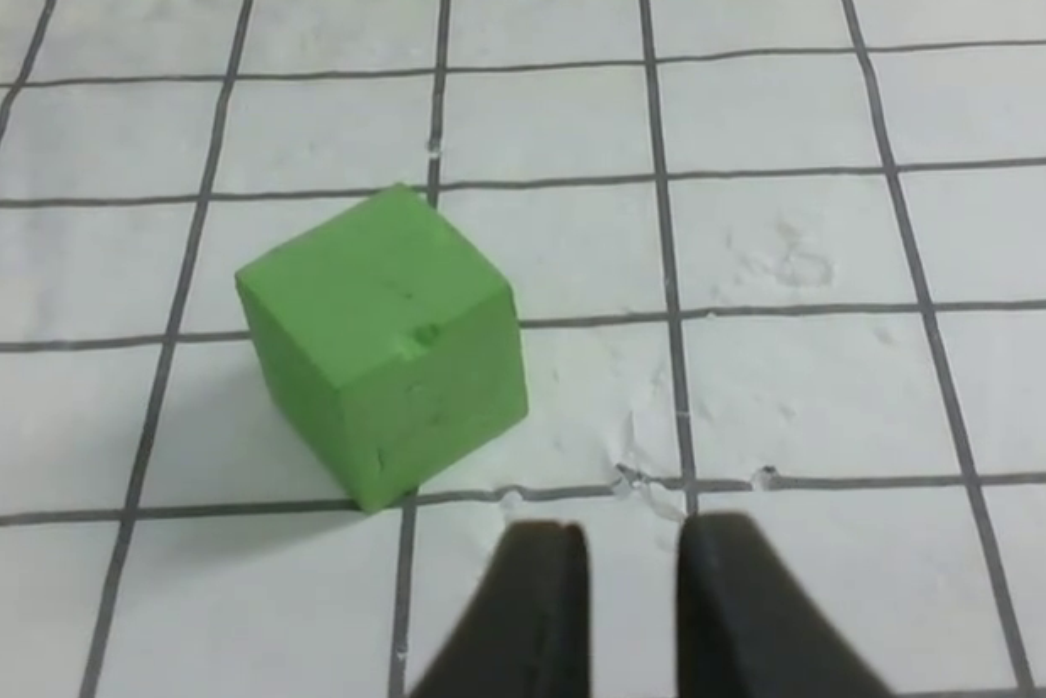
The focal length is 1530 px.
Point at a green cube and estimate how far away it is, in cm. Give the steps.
Position in the image: (377, 303)
Edges: (317, 226), (464, 455)
Apparent size = √((464 − 317)² + (455 − 226)²) = 272 px
Physical size ≈ 4.7 cm
Distance = focal length × physical size / apparent size = 1530 × 4.7 / 272 = 26.4 cm
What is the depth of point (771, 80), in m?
0.34
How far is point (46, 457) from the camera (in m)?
0.27
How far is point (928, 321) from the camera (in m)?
0.29
